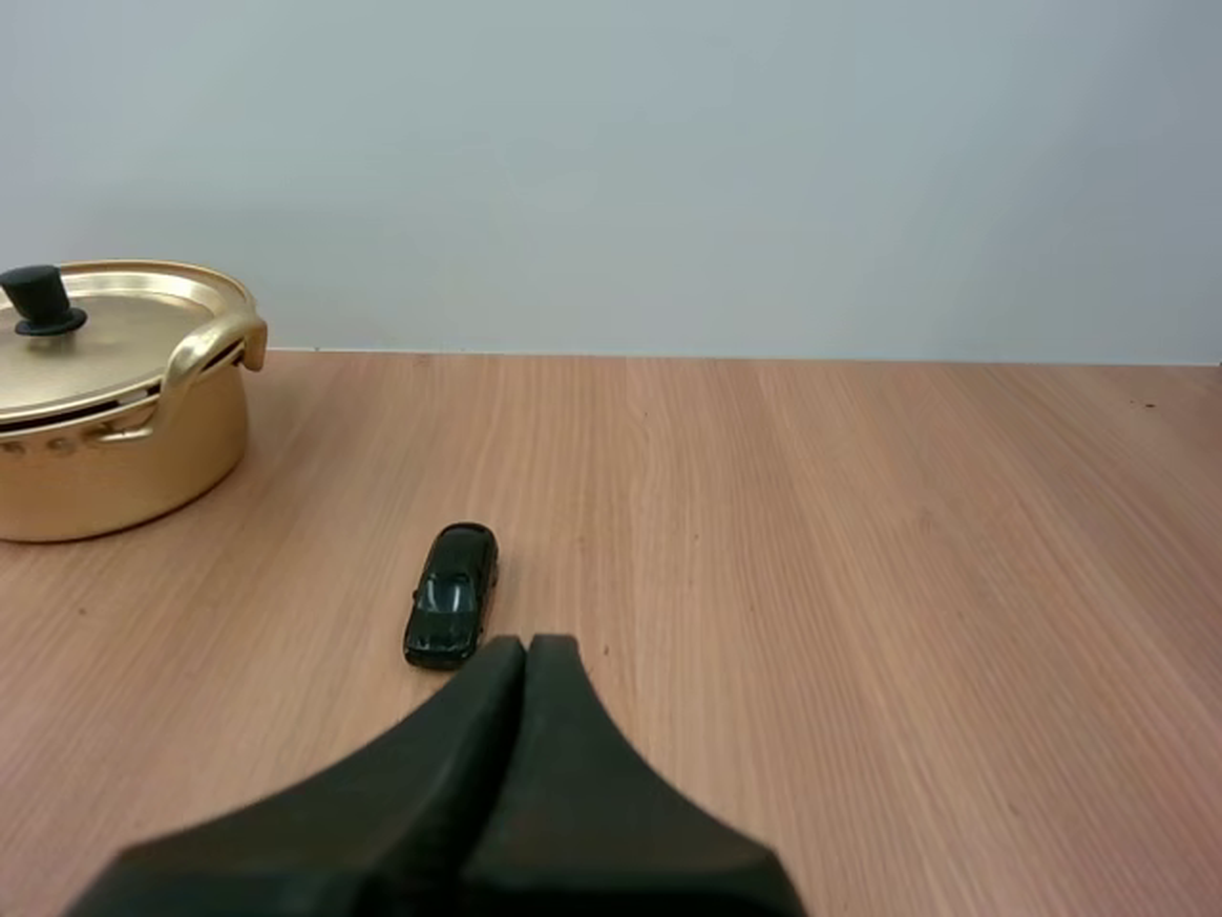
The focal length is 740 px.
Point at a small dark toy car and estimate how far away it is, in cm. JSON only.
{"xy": [449, 593], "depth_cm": 27.9}
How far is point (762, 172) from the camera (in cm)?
42.0
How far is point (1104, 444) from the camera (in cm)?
40.8
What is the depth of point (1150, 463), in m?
0.395
